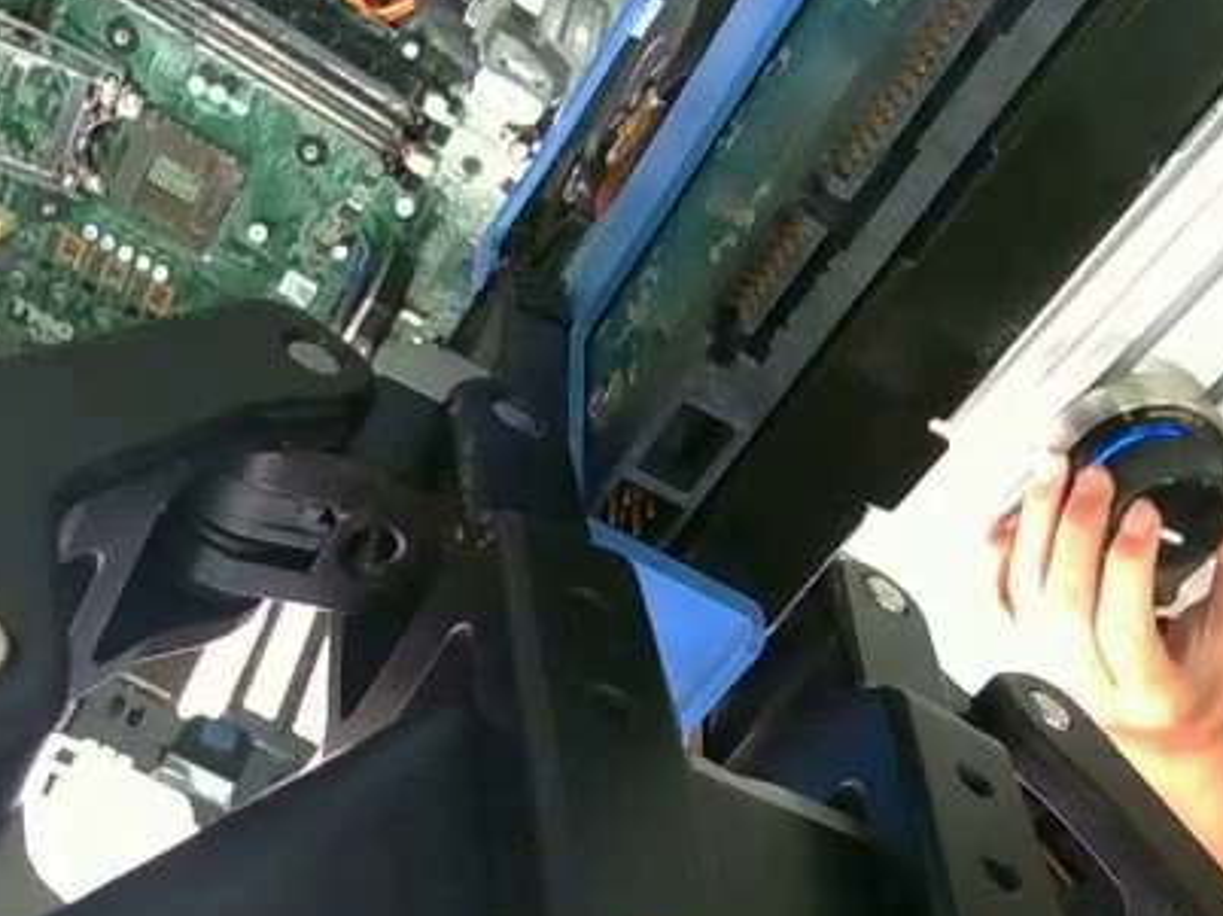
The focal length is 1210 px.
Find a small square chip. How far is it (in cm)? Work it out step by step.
Position in the image: (177, 184)
Endpoints: (127, 153), (227, 211)
Size in pixels = √((227 - 127)² + (211 - 153)²) = 116 px
True size ≈ 4.1 cm
Depth = focal length × true size / size in pixels = 1210 × 4.1 / 116 = 42.8 cm
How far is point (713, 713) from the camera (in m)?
0.127
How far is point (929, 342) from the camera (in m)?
0.114
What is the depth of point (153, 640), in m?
0.100
